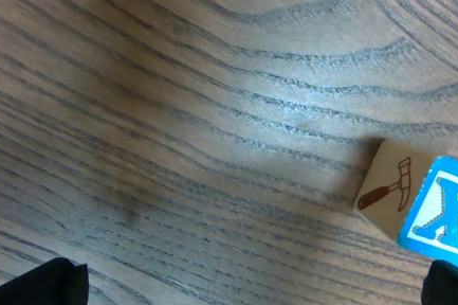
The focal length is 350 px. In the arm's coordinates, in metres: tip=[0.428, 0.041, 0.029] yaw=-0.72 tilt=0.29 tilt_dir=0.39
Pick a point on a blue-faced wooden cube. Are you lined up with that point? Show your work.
Blue-faced wooden cube: pixel (429, 198)
Going straight down, the gripper lands at: (226, 228)
Error right in the image ~ 0.059 m
Error up in the image ~ 0.020 m
Image right, in the arm's axes = (cos(yaw), sin(yaw)) = (cos(-0.72), sin(-0.72)) = (0.752, -0.659)
Image up, in the arm's axes = (-sin(yaw), cos(yaw)) = (0.659, 0.752)
Move = error right * image right + error up * image up = 0.059 * (0.752, -0.659) + 0.020 * (0.659, 0.752) = (0.058, -0.024) m
New position = tip + move = (0.428, 0.041) + (0.058, -0.024) = (0.486, 0.017) m
Distance to move = sqrt(0.058**2 + (-0.024)**2) = 0.063 m
Lined up (within 0.02 m)? 0.063 >= 0.02, so no
